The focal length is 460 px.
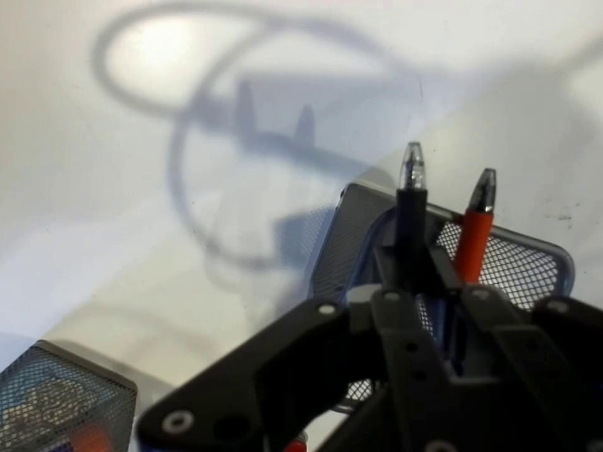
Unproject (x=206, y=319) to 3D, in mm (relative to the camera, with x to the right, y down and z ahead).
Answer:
(-61, 61, 300)

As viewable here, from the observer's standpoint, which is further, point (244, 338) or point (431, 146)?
point (244, 338)

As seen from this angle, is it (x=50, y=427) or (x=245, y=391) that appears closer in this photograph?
(x=245, y=391)

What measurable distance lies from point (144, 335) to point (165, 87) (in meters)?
0.154

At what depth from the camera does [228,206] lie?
0.279 metres

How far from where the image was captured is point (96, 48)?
0.811 feet

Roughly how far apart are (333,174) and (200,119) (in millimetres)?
83

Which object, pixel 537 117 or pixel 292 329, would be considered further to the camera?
pixel 537 117

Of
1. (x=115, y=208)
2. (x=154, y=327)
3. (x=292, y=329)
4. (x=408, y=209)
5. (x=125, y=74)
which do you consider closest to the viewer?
(x=292, y=329)

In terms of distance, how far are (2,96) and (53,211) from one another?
2.54 inches

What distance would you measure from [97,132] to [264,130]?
0.297 ft

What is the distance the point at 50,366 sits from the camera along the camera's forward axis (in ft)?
0.930

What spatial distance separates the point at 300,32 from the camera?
0.254 metres

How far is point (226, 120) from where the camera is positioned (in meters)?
0.264

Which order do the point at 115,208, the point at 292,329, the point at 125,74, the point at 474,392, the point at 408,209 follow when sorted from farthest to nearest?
the point at 115,208, the point at 125,74, the point at 408,209, the point at 292,329, the point at 474,392

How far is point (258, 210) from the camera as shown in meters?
0.282

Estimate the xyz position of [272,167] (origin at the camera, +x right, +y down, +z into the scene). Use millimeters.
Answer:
(-17, -34, 275)

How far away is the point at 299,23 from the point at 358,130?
68 millimetres

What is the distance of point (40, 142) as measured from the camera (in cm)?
25.8

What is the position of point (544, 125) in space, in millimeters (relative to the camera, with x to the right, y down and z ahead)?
(154, -64, 284)

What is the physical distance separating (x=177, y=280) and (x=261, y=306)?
0.055m

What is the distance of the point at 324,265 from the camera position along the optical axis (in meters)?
0.290

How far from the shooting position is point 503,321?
111 mm
